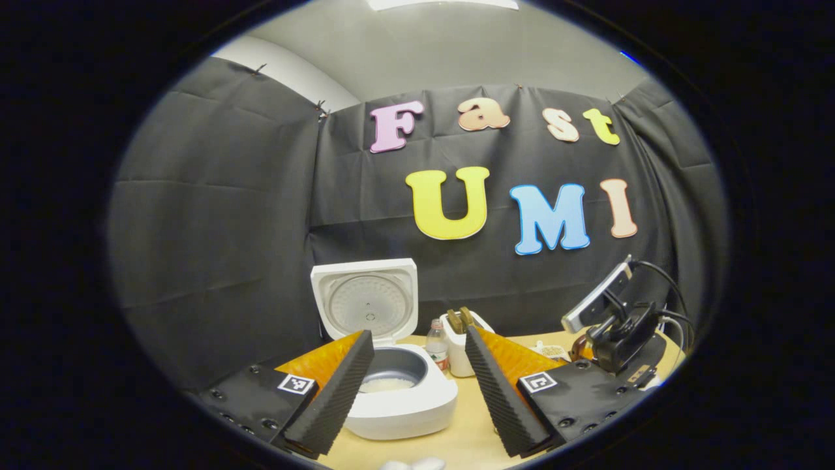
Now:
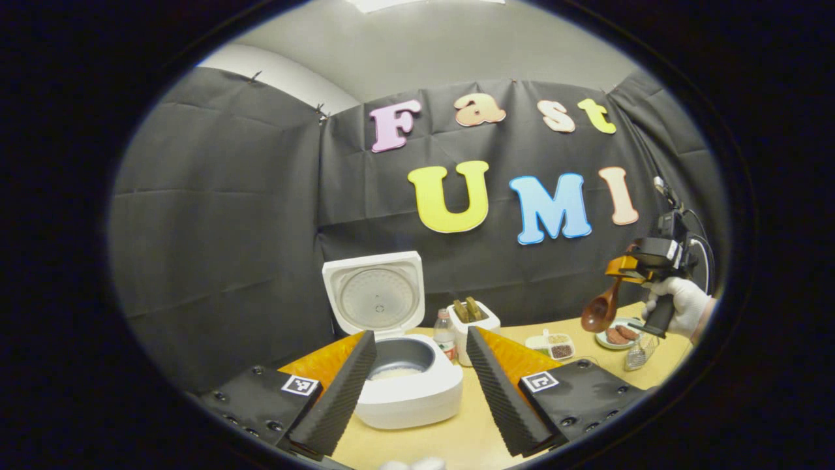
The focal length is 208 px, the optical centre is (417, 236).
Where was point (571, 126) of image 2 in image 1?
[575, 136]
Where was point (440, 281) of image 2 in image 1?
[433, 288]
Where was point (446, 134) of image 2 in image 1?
[447, 137]
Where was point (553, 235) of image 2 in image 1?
[551, 246]
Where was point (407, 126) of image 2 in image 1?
[408, 128]
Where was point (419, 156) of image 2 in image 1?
[418, 159]
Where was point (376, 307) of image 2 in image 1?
[367, 315]
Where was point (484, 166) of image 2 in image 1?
[485, 172]
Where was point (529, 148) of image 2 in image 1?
[531, 156]
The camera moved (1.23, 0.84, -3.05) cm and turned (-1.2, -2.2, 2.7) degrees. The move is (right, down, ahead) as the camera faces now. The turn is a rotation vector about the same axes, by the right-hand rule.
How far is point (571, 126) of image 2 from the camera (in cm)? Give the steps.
In image 1: (575, 136)
Lens distortion: too large to triangulate
Depth by eye ≈ 69.0 cm
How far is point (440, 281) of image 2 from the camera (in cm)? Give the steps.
In image 1: (433, 288)
Lens distortion: too large to triangulate
Depth by eye ≈ 89.6 cm
